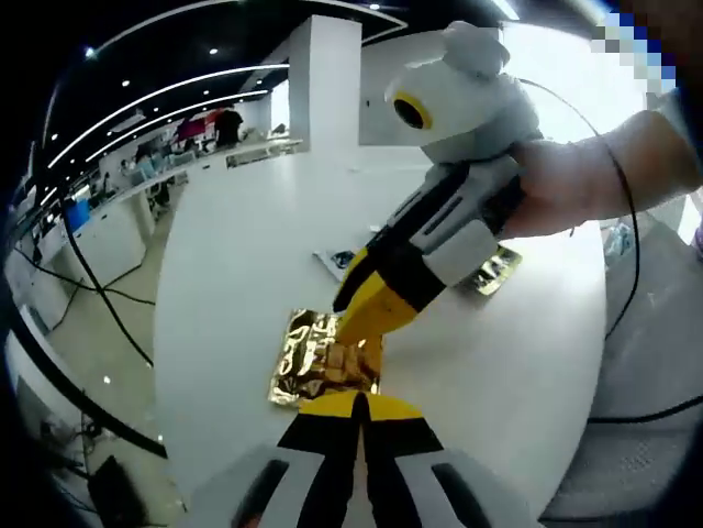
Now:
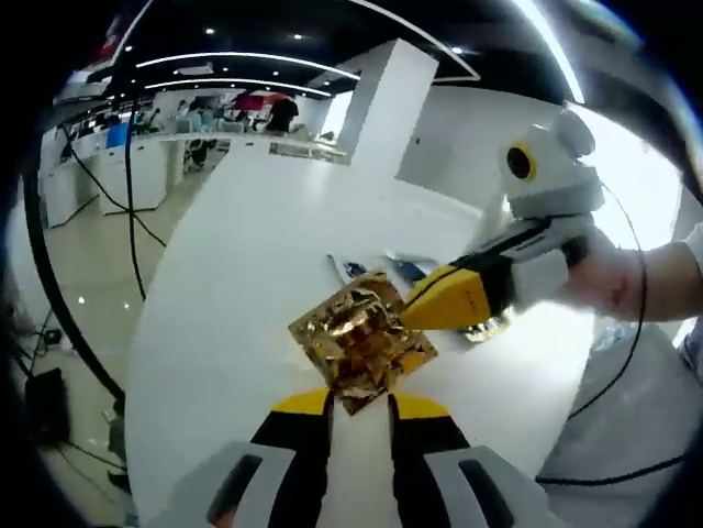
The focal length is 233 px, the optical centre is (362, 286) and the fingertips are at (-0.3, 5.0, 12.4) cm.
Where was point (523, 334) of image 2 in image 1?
[536, 264]
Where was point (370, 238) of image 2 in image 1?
[352, 216]
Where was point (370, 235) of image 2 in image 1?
[351, 214]
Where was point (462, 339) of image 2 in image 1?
[475, 295]
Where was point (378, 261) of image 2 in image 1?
[366, 239]
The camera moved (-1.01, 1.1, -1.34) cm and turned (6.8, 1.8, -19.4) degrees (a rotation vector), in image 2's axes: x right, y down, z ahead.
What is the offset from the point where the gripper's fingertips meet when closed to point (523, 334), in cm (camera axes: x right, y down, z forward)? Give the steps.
Same point in image 1: (536, 264)
Lens distortion: too large to triangulate
Depth ≈ 24.6 cm
Right of the camera ≈ 20.9 cm
Down from the camera ≈ 6.2 cm
Offset = (right, down, depth) − fingertips = (20.9, 6.2, 24.6) − (-0.3, 5.0, 12.4) = (21.2, 1.2, 12.2) cm
Would closing now pinch that exact spot? no
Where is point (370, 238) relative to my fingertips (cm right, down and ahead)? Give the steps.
Same point in image 1: (352, 216)
Lens distortion: small
With the camera's turn undone = (352, 216) rotated by (-6.8, -1.8, 19.4) degrees = (364, 244)
Parallax in x = 364 − 370 = -6 px, too small to triangulate
Depth ≈ 33.1 cm
Right of the camera ≈ 1.2 cm
Down from the camera ≈ -7.0 cm
Offset = (right, down, depth) − fingertips = (1.2, -7.0, 33.1) − (-0.3, 5.0, 12.4) = (1.5, -12.0, 20.7) cm
Would closing now pinch that exact spot? no
